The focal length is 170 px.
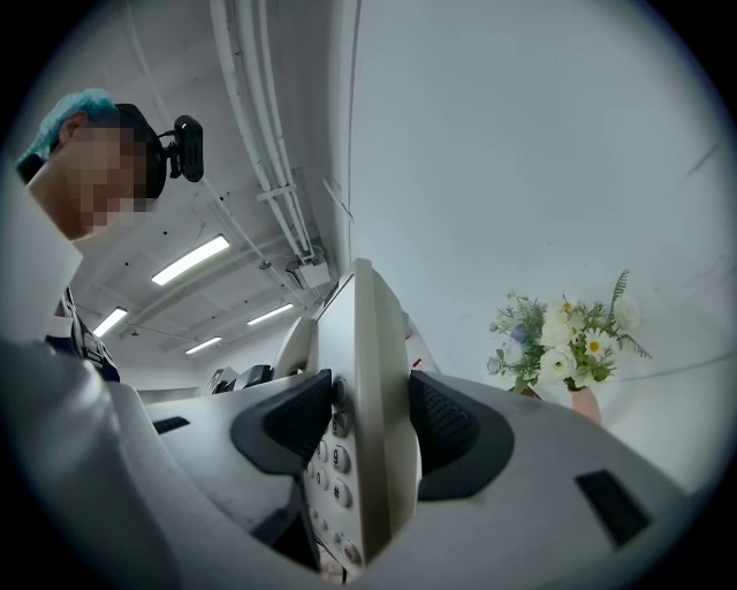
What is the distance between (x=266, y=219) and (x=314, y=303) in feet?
11.098

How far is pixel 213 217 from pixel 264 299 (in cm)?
280.1

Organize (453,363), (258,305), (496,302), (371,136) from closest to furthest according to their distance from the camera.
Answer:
(496,302), (371,136), (453,363), (258,305)

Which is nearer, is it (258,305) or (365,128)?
(365,128)

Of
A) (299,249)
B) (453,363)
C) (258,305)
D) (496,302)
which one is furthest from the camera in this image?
(258,305)

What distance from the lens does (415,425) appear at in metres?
0.077

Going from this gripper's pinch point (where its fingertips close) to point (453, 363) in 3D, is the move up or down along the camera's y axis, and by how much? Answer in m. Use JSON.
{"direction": "down", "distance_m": 0.360}

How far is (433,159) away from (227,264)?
3772 millimetres

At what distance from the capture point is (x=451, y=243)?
1.807 feet

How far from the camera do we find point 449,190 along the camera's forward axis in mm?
458

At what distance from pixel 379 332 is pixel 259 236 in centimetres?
339.9

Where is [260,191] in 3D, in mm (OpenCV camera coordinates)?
(-1550, -1375, 2064)

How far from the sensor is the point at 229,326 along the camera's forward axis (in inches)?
165.77

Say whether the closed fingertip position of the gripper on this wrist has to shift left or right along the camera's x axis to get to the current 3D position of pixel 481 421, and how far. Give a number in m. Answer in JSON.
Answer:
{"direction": "right", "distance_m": 0.045}

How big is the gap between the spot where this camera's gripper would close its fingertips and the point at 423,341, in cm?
112.0

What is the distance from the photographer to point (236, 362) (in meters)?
4.321

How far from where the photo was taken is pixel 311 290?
4776 mm

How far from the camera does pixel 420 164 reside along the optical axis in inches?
19.79

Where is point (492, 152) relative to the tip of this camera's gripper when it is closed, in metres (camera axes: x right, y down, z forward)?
(0.289, -0.363, 0.180)

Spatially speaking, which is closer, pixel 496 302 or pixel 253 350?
pixel 496 302

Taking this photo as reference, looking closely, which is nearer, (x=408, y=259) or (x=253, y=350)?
(x=408, y=259)

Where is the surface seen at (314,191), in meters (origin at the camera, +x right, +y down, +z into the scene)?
(-0.752, -1.334, 2.176)

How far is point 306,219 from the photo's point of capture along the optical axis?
9.472ft

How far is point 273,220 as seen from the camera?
8.550ft

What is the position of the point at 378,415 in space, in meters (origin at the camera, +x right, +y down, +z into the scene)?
(0.004, 0.058, 0.069)

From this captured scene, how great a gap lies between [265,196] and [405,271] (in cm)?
151.0

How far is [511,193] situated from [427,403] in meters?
0.461
